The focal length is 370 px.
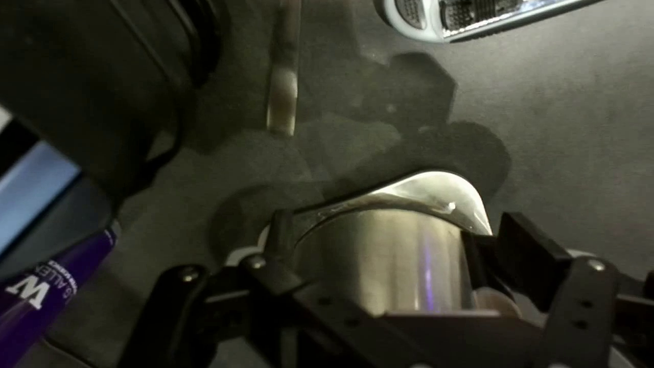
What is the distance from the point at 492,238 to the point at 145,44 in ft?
0.665

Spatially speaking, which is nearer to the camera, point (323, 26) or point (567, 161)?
point (323, 26)

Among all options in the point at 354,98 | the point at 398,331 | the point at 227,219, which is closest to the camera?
the point at 398,331

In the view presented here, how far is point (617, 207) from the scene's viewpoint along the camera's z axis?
9.70 inches

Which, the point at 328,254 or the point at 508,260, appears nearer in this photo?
the point at 508,260

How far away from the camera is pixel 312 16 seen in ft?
0.671

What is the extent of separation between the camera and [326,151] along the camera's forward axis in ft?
0.806

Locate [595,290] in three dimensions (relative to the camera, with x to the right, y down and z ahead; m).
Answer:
(0.069, 0.027, 0.097)

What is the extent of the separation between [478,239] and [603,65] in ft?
0.380

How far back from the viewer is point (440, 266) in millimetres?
219

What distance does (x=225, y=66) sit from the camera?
0.728ft

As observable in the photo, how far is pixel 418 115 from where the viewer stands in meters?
0.227

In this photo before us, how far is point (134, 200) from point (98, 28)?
8.79 inches

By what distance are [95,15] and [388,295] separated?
0.581ft

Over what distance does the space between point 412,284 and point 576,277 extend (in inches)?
4.36

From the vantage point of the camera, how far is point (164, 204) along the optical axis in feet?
0.932

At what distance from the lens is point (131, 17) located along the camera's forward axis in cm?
9.4

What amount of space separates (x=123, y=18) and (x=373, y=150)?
0.560 feet

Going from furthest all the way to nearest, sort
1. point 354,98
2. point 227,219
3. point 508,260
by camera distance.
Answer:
point 227,219
point 354,98
point 508,260

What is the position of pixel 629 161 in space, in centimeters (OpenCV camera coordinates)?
(18.4, -1.4, 22.9)

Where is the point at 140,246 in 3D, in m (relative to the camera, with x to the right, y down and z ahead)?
(-0.156, 0.052, 0.311)

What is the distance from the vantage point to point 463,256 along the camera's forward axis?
0.224 m

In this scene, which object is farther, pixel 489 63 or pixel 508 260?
pixel 489 63
